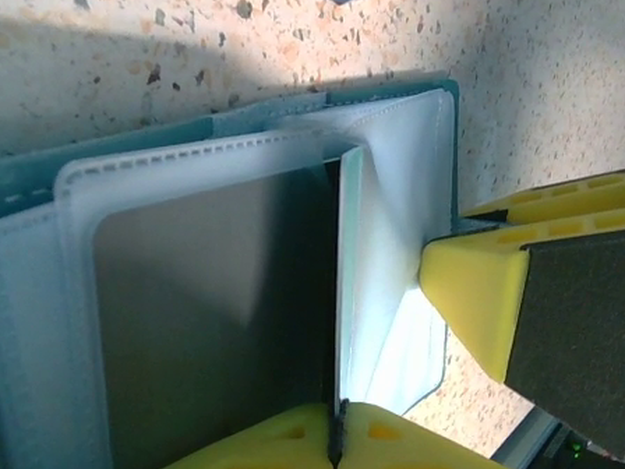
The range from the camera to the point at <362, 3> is 124 millimetres.
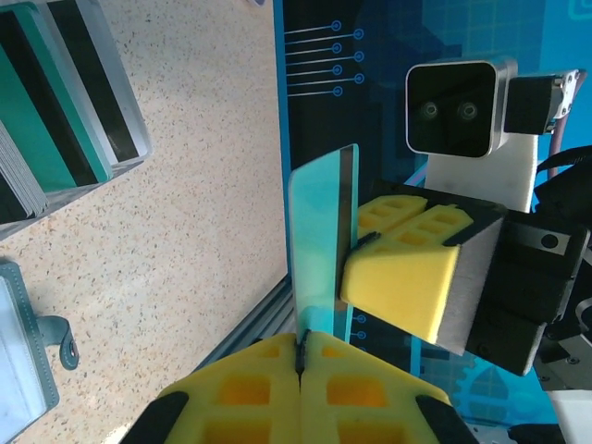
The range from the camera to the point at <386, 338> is 689 millimetres.
